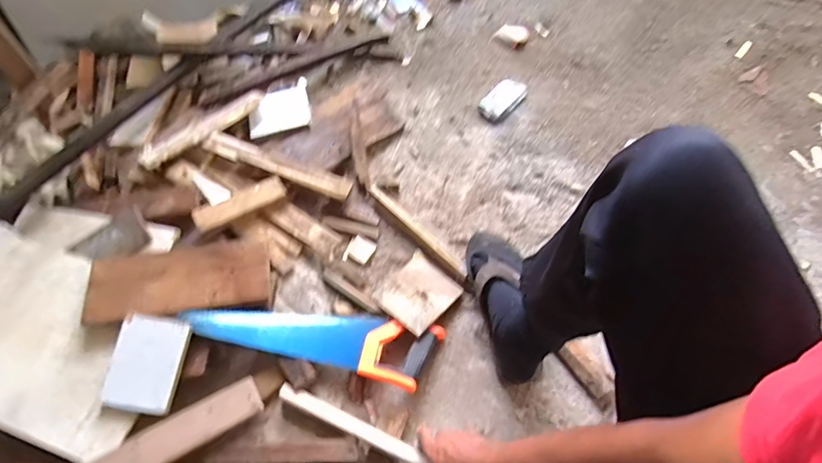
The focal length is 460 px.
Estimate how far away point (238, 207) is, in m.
0.892
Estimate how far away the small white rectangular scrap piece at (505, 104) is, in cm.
110.6
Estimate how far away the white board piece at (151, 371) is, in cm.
72.2
